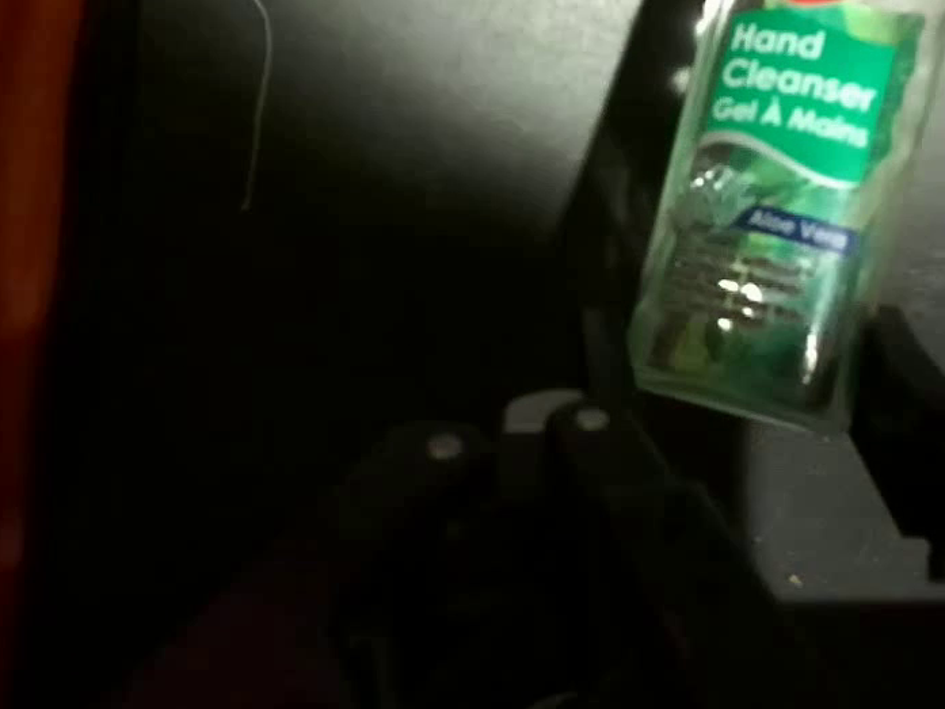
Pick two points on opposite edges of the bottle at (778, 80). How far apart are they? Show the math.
Real span ≈ 3.7 cm
Edges: (695, 57), (925, 122)
Span in the image = sqrt((925 - 695)^2 + (122 - 57)^2) = 239 px
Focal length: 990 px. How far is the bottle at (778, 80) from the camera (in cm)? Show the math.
Distance from the camera = focal length * real span / span in the image = 990 * 3.7 / 239 = 15.3 cm
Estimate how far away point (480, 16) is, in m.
0.202
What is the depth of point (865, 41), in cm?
14.6
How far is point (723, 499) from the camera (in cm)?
23.2
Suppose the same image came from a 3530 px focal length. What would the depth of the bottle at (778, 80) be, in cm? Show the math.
Distance from the camera = focal length * real span / span in the image = 3530 * 3.7 / 239 = 54.6 cm
